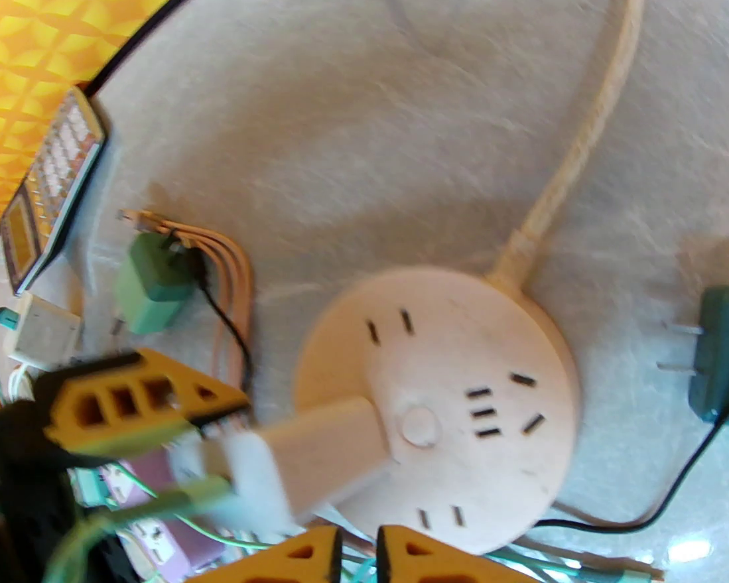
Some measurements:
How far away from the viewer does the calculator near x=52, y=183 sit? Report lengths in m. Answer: 0.312 m
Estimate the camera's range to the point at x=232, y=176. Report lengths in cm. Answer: 22.0 cm
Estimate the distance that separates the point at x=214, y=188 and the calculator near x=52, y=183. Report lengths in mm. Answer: 220 mm
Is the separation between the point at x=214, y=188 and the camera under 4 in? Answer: no
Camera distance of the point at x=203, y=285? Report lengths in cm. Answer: 22.1 cm
